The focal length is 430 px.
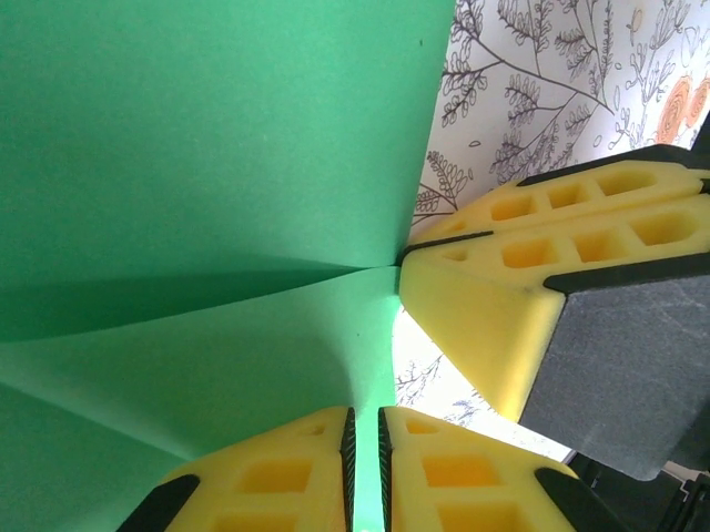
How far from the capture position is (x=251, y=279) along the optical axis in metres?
0.078

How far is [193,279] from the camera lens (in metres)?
0.071

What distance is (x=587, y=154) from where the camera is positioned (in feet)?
0.536

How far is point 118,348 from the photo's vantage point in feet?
0.208

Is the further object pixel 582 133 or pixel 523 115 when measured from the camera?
pixel 582 133

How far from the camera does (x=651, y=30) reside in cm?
16.3

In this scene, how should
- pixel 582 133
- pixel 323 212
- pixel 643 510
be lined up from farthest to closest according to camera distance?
pixel 643 510 → pixel 582 133 → pixel 323 212

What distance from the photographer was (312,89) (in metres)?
0.073

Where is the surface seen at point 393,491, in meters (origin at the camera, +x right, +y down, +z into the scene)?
(0.005, 0.034, 0.064)

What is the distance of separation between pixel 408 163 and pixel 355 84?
2.4 cm

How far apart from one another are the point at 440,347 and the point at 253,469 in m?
0.050

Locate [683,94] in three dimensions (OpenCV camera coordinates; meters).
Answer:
(0.164, -0.087, 0.216)

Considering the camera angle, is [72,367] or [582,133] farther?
[582,133]

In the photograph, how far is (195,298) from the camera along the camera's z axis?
7.2cm

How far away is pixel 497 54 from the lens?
0.106 m

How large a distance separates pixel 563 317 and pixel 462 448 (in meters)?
0.028
